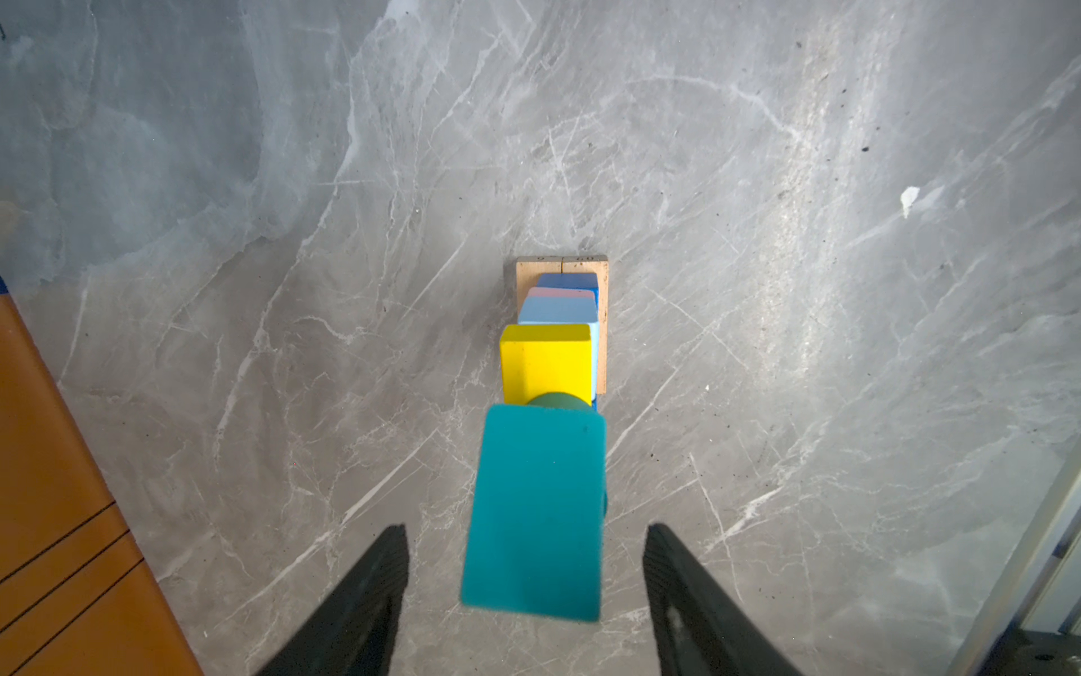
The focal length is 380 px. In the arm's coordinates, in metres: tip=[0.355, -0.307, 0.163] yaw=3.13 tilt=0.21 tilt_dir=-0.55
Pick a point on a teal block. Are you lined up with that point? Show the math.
Teal block: pixel (538, 496)
Going straight down, the gripper lands at: (524, 550)
Offset right in the image ≈ 0.004 m
Offset up in the image ≈ 0.019 m
Image right, in the arm's axes = (cos(yaw), sin(yaw)) = (cos(3.13), sin(3.13)) = (-1.000, 0.012)
Image up, in the arm's axes = (-sin(yaw), cos(yaw)) = (-0.012, -1.000)
Move = offset right × image right + offset up × image up = 0.004 × (-1.000, 0.012) + 0.019 × (-0.012, -1.000) = (-0.004, -0.019) m
Target = tip + move = (0.355, -0.307) + (-0.004, -0.019) = (0.351, -0.326) m
Length of the move = √((-0.004)² + (-0.019)²) = 0.019 m
Lined up (within 0.02 m)? 0.019 < 0.02, so yes
